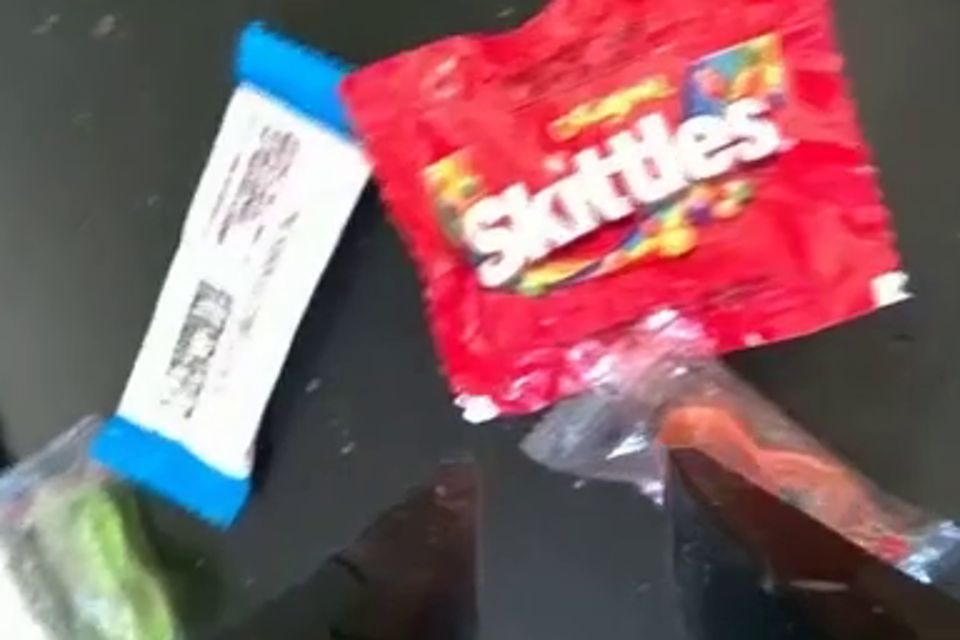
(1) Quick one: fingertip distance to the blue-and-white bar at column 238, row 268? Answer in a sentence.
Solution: Measured at the fingertips, my distance to the blue-and-white bar at column 238, row 268 is 8.2 cm.
